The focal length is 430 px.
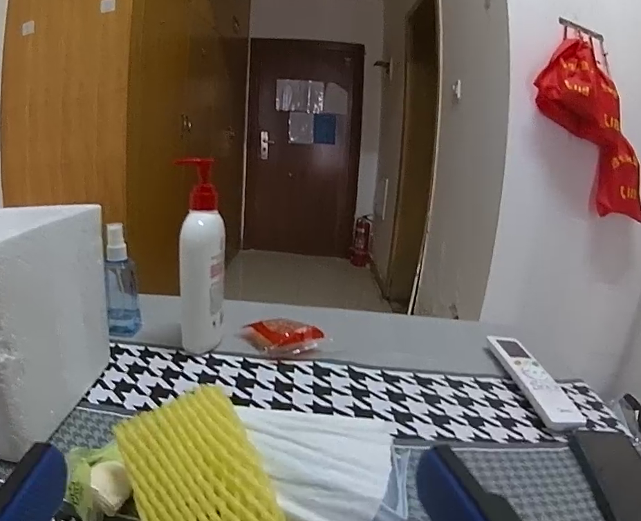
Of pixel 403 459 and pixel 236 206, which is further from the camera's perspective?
pixel 236 206

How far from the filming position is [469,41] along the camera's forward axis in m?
1.524

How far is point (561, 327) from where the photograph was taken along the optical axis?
1386mm

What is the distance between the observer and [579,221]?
1.296 meters

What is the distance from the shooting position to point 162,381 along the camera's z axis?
360 mm

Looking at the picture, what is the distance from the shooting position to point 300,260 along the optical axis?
386.1cm

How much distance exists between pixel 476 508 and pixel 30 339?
0.275 m

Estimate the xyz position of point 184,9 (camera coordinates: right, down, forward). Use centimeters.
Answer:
(-59.0, -126.8, 174.9)

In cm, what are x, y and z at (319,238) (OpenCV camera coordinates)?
(-0.4, -20.5, 400.7)

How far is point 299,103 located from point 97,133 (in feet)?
8.683

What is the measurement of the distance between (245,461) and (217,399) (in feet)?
0.116

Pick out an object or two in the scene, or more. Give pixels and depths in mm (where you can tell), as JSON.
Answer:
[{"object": "blue spray bottle", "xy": [119, 287], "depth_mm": 433}, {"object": "white remote", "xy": [534, 378], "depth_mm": 403}, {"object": "red packet", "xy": [283, 336], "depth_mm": 432}, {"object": "green plastic packet", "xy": [92, 479], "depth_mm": 180}, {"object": "white pump bottle", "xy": [203, 277], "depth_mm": 400}, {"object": "yellow foam net sleeve", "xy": [207, 497]}]

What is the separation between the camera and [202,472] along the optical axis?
0.587 ft

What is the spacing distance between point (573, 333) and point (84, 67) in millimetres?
2035

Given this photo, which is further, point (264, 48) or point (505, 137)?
point (264, 48)

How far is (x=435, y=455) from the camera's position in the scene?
9.9 cm

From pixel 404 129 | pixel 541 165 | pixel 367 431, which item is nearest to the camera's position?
pixel 367 431

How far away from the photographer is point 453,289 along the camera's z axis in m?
1.686
